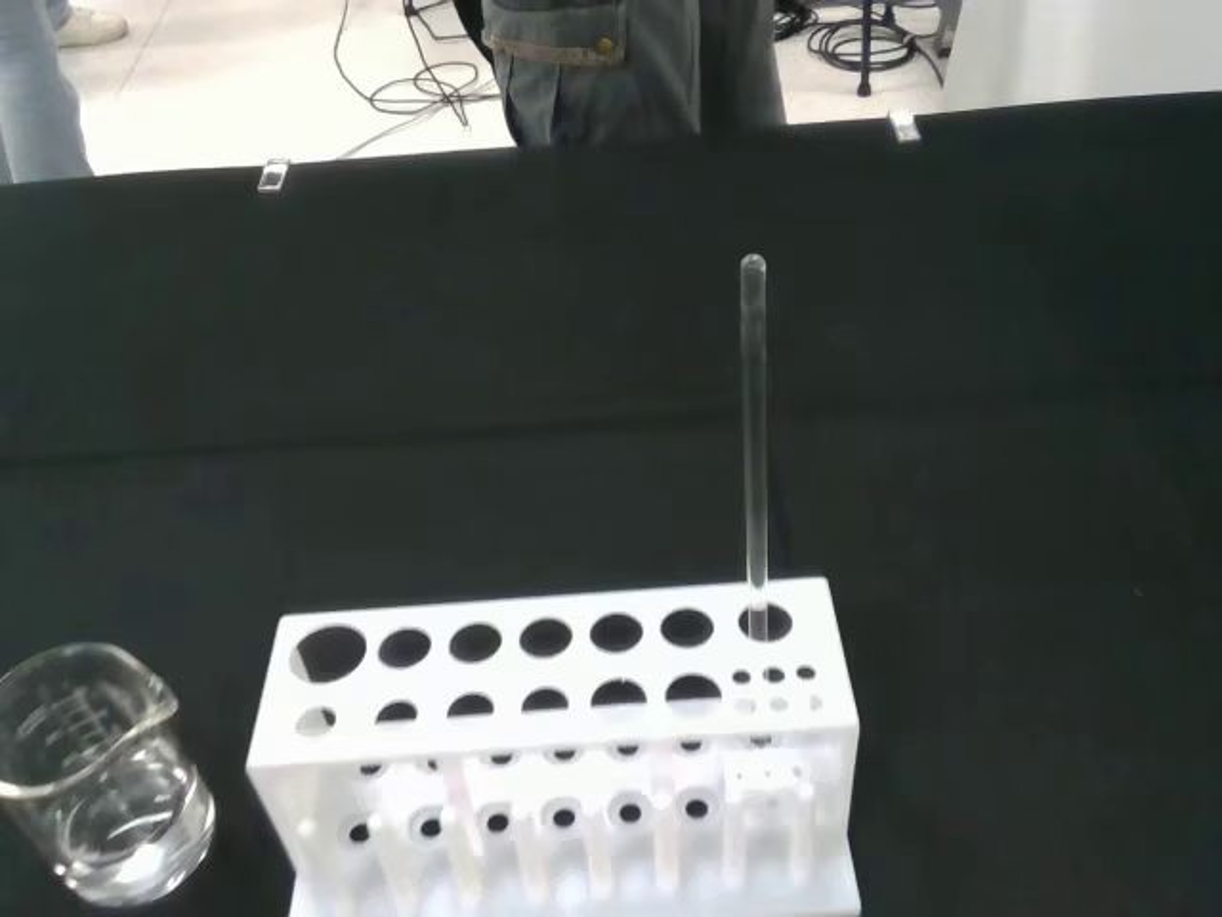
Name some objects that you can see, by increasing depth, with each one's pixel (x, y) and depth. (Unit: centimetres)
1. glass stirring rod: [753, 268]; 37.5 cm
2. clear glass beaker: [94, 772]; 44.0 cm
3. white test tube rack: [608, 753]; 45.5 cm
4. black cable: [434, 94]; 262.5 cm
5. black cable: [837, 44]; 266.2 cm

